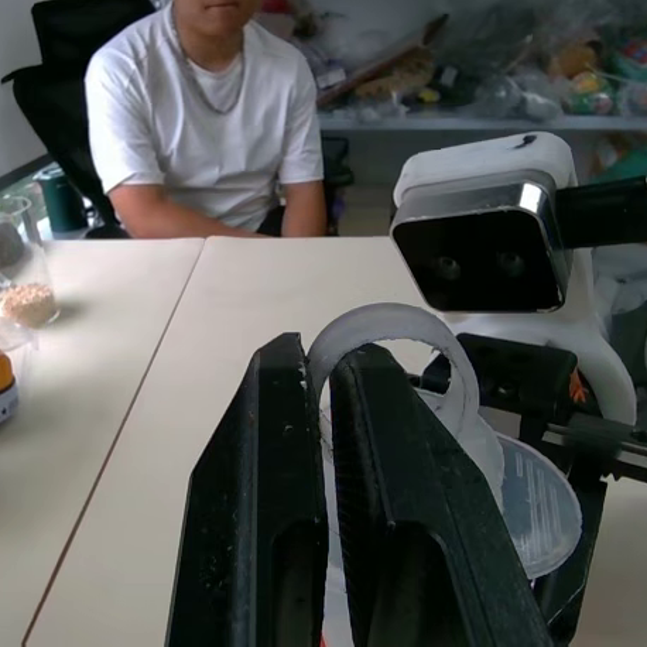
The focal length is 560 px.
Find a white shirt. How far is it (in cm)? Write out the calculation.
Pixel: (221, 165)
Opposite edges: (87, 85), (320, 143)
Size in pixels = sqrt((320 - 87)^2 + (143 - 85)^2) = 240 px
Actual size: about 43.3 cm
Depth = focal length * actual size / size in pixels = 560 * 43.3 / 240 = 101.0 cm
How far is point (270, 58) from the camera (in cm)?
99.7
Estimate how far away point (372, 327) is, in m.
0.087
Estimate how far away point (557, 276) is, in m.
0.141
